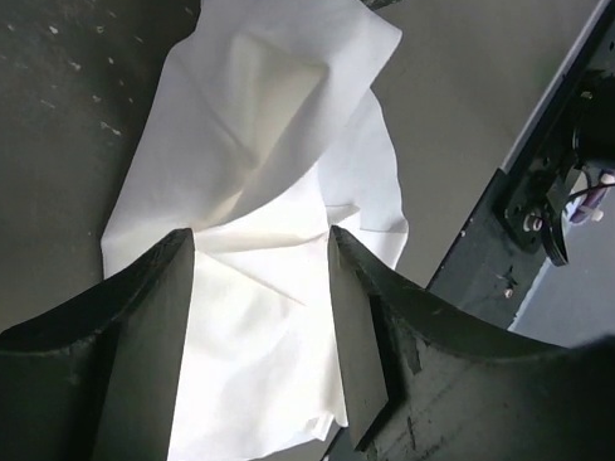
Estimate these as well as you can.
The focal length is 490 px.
Prompt: Please tell me the depth of the white cloth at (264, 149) as seen from the camera. Use a full sentence.
Response: In camera coordinates, the white cloth has a depth of 5.3 in.

Prompt: am I lined up on the white cloth to within 2 in
Response: Yes

